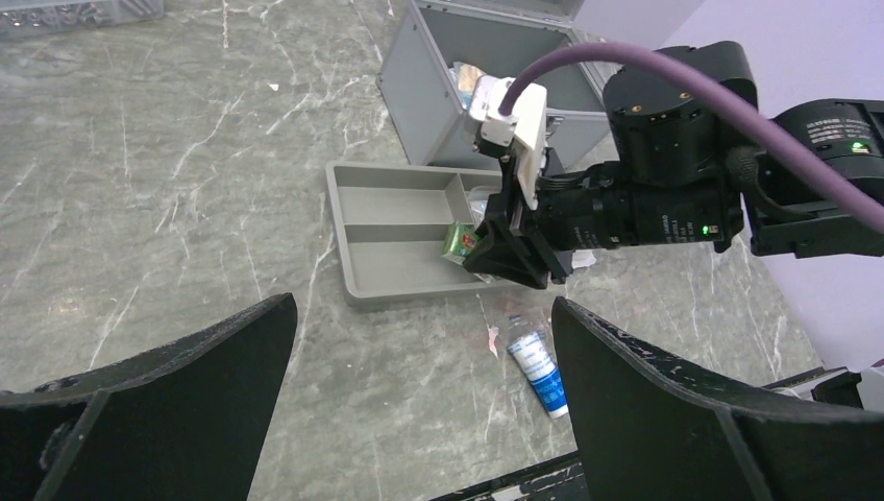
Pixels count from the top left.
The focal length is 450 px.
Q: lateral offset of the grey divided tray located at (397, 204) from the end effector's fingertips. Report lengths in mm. 43 millimetres left
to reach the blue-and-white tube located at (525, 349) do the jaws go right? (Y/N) Y
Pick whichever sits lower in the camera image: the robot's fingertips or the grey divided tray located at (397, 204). the robot's fingertips
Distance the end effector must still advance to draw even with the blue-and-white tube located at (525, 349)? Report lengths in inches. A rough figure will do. 5 inches
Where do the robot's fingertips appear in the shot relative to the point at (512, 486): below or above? above
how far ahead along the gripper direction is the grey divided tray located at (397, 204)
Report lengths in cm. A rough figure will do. 27 centimetres
